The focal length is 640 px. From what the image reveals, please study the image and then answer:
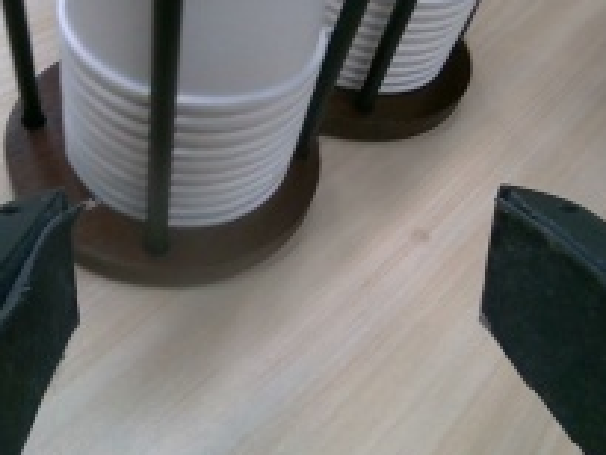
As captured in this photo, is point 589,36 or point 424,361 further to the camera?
point 589,36

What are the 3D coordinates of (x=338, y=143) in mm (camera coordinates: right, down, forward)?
(13, -32, 246)

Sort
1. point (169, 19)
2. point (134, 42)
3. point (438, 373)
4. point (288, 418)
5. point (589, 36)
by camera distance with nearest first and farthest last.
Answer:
point (169, 19), point (134, 42), point (288, 418), point (438, 373), point (589, 36)

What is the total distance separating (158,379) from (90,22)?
0.096 meters

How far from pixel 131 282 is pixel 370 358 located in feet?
0.244

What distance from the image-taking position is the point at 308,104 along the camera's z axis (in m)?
0.203

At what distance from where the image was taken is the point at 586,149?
0.280 metres

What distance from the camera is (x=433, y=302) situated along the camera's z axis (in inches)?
8.37

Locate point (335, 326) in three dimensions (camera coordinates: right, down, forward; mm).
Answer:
(9, 30, 198)

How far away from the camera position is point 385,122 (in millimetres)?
244

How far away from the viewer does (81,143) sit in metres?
0.180

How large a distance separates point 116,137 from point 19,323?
0.101 metres

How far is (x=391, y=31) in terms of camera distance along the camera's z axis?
216 mm

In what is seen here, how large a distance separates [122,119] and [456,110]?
6.32 inches

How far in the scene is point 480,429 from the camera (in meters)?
0.191

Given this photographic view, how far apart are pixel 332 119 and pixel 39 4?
0.447 feet

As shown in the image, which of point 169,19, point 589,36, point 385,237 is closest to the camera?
point 169,19

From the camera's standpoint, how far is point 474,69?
0.972ft

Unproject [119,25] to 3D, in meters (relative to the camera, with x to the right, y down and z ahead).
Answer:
(-0.043, -0.047, 0.142)

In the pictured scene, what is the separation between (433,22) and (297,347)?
0.405 feet

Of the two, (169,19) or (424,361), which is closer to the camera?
(169,19)

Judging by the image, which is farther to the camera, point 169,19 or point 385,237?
point 385,237

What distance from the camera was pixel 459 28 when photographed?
9.79 inches
